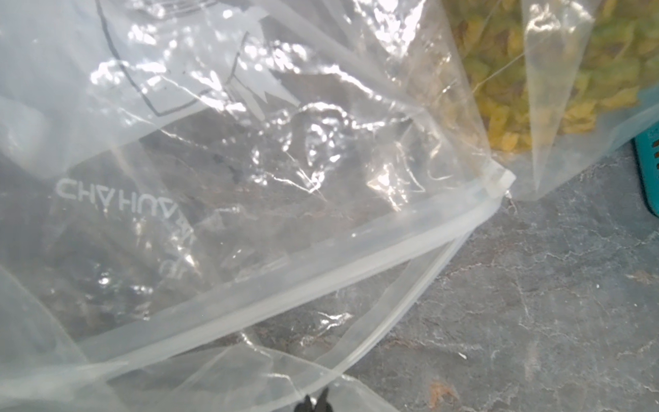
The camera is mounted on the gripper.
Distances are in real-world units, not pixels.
how far between the spot at [489, 274] and the spot at [647, 251] Answer: About 20.4 centimeters.
Work out how far the spot at [509, 372] is from the spot at [386, 377]. Answer: Around 8.8 centimeters, point to point.
Looking at this photo, what's the depth of the spot at [509, 372]? Answer: The depth is 20.4 centimeters.
Is the spot at [639, 64] or the spot at [600, 209] the nearer one? Answer: The closer one is the spot at [639, 64].
Depth order question: does the spot at [647, 251] come after the spot at [489, 274] going away from the camera? (yes/no) Answer: Yes
What's the range from the camera to the spot at [575, 405]? Answer: I'd say 22.1 centimeters.
